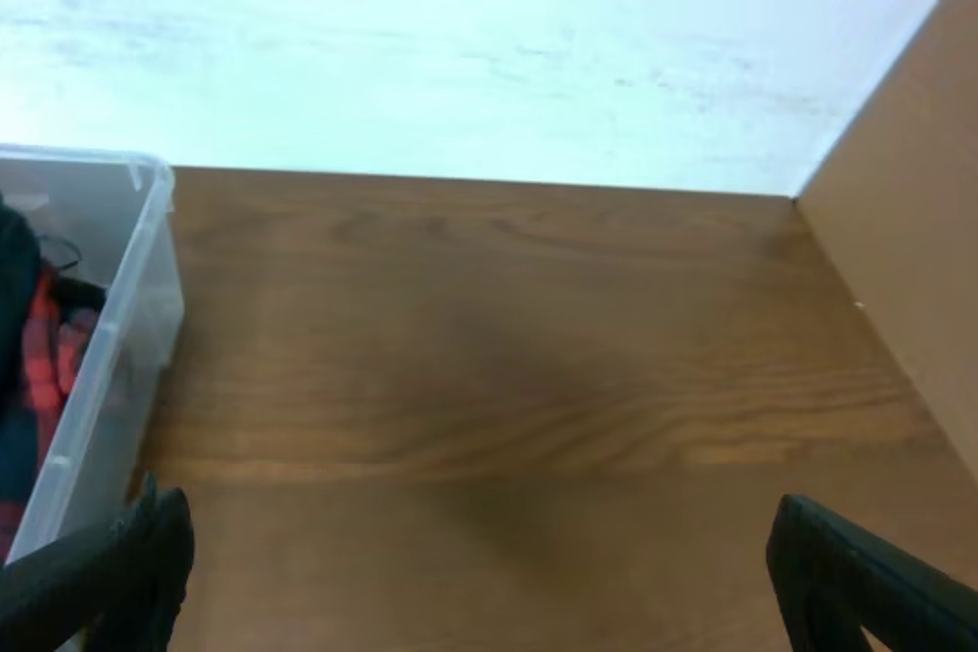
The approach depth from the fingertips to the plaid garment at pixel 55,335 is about 230 millimetres.
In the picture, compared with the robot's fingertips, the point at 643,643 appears lower.
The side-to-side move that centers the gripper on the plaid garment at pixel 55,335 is 246 millimetres to the left.
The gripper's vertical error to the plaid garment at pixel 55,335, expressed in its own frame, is 75 millimetres down.
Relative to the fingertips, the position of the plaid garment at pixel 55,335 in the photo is higher.
